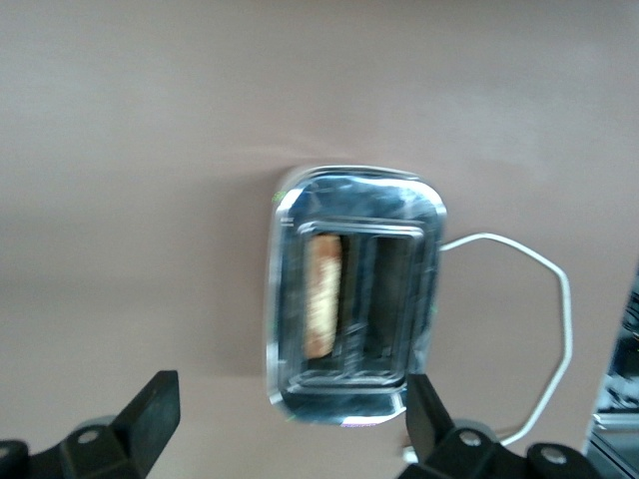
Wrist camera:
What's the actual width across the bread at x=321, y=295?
approx. 3.3 centimetres

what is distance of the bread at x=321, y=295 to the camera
approx. 35.3 centimetres

